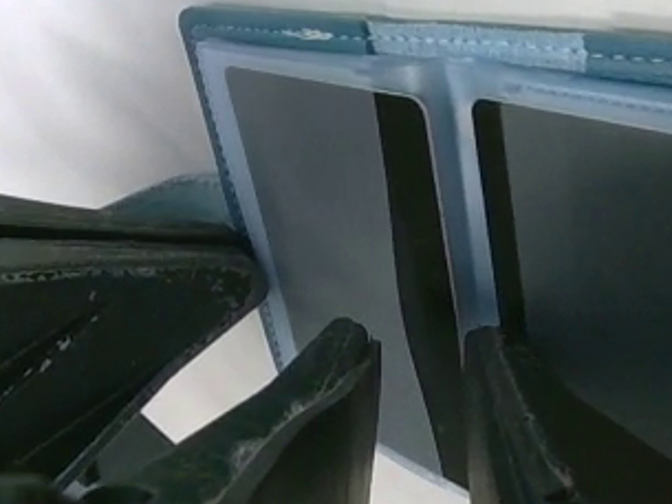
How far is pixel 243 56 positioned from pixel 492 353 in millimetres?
82

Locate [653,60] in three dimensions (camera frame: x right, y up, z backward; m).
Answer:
(0.041, 0.025, -0.108)

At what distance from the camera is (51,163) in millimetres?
285

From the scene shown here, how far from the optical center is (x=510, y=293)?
0.142 meters

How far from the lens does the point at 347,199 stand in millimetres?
164

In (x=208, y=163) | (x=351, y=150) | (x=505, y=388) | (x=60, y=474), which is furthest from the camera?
(x=208, y=163)

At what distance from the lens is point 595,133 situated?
0.116m

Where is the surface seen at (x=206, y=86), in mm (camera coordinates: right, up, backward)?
(-26, 34, -183)

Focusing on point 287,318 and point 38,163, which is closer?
point 287,318

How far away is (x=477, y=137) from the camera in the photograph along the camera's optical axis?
0.133 meters

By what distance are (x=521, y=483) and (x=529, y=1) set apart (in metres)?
0.074

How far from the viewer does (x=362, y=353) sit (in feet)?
0.399

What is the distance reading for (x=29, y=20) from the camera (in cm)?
25.1

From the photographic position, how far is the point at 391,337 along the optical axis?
173 mm

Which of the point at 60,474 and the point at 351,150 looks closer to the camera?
the point at 351,150

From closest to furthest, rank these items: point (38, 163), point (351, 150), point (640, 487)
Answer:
point (640, 487) → point (351, 150) → point (38, 163)

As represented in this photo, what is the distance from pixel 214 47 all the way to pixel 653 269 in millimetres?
98

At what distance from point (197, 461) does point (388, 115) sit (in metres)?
0.077

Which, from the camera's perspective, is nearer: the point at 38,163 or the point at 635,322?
the point at 635,322

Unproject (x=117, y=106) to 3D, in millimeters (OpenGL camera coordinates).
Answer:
(-56, 38, -233)

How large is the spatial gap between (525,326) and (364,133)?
0.044m

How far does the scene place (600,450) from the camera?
0.084 m

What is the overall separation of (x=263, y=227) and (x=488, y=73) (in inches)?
2.98
